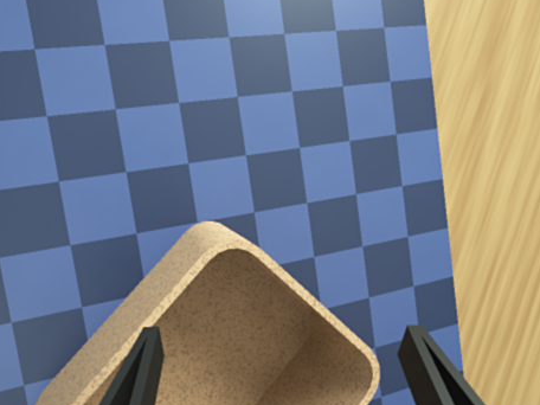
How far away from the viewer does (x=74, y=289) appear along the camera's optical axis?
154 mm

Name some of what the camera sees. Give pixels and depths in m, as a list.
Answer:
- bin [218, 372]: 0.173 m

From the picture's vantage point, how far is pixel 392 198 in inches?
7.85

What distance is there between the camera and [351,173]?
0.627 ft

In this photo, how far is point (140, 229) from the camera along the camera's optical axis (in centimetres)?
16.1

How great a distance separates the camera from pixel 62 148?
5.88 inches

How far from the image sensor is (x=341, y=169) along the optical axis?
0.189 metres

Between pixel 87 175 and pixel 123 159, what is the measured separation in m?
0.016

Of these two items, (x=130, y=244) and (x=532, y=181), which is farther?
(x=532, y=181)

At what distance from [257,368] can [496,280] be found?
5.66 inches

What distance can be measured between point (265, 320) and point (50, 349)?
9.2cm

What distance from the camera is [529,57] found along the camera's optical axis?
0.728 feet

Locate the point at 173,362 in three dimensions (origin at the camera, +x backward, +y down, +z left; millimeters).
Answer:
(-166, 70, 42)

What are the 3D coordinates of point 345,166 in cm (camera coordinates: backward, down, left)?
(-19.0, -1.8, -3.6)

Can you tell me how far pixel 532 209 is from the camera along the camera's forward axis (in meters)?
0.229

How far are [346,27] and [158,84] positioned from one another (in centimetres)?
9.5
